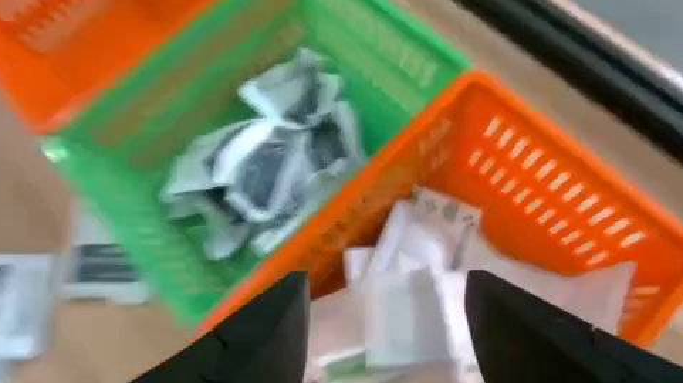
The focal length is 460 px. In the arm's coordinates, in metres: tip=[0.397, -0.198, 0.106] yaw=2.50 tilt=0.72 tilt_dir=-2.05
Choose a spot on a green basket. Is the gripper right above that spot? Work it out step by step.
Green basket: pixel (260, 166)
Going straight down, the gripper lands at: (405, 322)
Offset right in the image ≈ -0.067 m
Offset up in the image ≈ 0.076 m
Image right, in the arm's axes = (cos(yaw), sin(yaw)) = (cos(2.50), sin(2.50)) = (-0.801, 0.598)
Image up, in the arm's axes = (-sin(yaw), cos(yaw)) = (-0.598, -0.801)
Move = offset right × image right + offset up × image up = -0.067 × (-0.801, 0.598) + 0.076 × (-0.598, -0.801) = (0.008, -0.101) m
New position = tip + move = (0.397, -0.198) + (0.008, -0.101) = (0.405, -0.299) m
Length of the move = √(0.008² + (-0.101)²) = 0.101 m
Lined up (within 0.02 m)? 0.101 ≥ 0.02, so no
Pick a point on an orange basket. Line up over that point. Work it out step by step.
Orange basket: pixel (555, 223)
Going straight down, the gripper lands at: (405, 322)
Offset right in the image ≈ 0.068 m
Offset up in the image ≈ 0.046 m
Image right, in the arm's axes = (cos(yaw), sin(yaw)) = (cos(2.50), sin(2.50)) = (-0.801, 0.598)
Image up, in the arm's axes = (-sin(yaw), cos(yaw)) = (-0.598, -0.801)
Move = offset right × image right + offset up × image up = 0.068 × (-0.801, 0.598) + 0.046 × (-0.598, -0.801) = (-0.082, 0.004) m
New position = tip + move = (0.397, -0.198) + (-0.082, 0.004) = (0.315, -0.194) m
Length of the move = √((-0.082)² + 0.004²) = 0.082 m
Lined up to begin with (within 0.02 m)? 0.082 ≥ 0.02, so no
